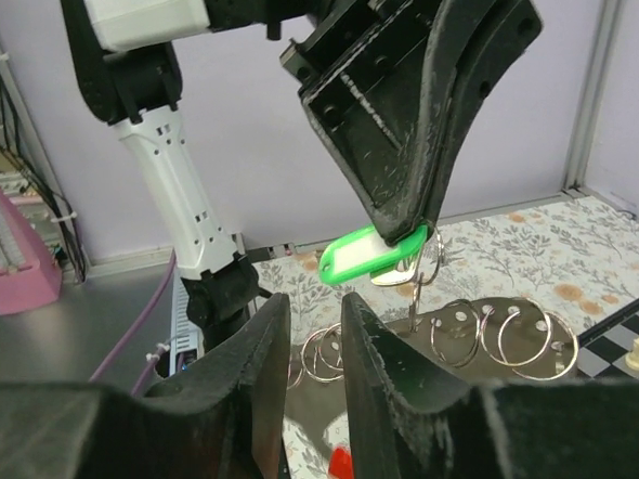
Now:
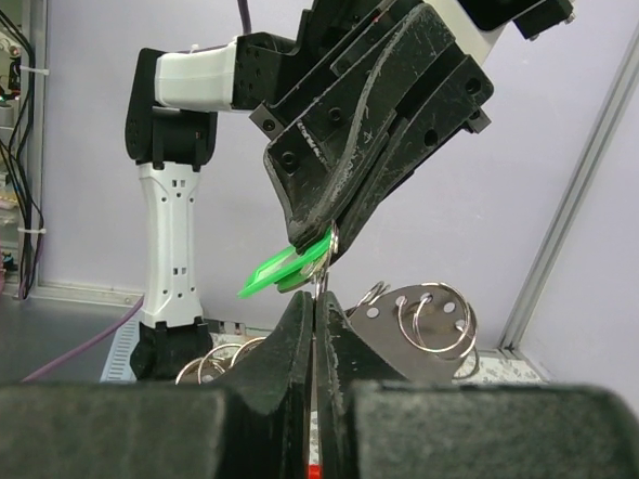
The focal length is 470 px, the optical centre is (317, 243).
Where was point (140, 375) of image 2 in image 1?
[204, 325]
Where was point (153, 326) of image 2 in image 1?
[198, 278]
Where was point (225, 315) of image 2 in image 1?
[272, 240]
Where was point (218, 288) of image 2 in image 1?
[257, 214]
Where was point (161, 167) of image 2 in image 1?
[140, 119]
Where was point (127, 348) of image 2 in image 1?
[188, 299]
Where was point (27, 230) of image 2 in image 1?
[60, 218]
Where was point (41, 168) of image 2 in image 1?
[46, 156]
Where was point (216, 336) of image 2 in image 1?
[265, 264]
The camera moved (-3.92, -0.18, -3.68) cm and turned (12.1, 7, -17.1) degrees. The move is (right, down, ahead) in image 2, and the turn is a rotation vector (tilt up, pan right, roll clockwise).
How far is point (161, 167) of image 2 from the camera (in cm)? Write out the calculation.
Match in image 1: (140, 119)
Lens distortion: small
Without the rotation = (140, 119) rotated by (-12.1, -7, 17.1) degrees = (112, 161)
Shift in x = 112 - 161 = -49 px
Pixels from centre = 112 - 317 = -205 px
Depth = (focal length · move right - pixels from centre · move ahead) / shift = (470 · (-3.92) - (-205) · (-3.68)) / (-49) = (-1842.4 - 754.4) / (-49) = -2596.8 / (-49) = 53.0 cm
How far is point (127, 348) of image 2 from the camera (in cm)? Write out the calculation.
Match in image 1: (188, 299)
Lens distortion: small
Without the rotation = (188, 299) rotated by (-12.1, -7, 17.1) degrees = (90, 353)
Shift in x = 90 - 127 = -37 px
Pixels from centre = 90 - 317 = -227 px
Depth = (focal length · move right - pixels from centre · move ahead) / shift = (470 · (-3.92) - (-227) · (-3.68)) / (-37) = (-1842.4 - 835.36) / (-37) = -2677.76 / (-37) = 72.4 cm
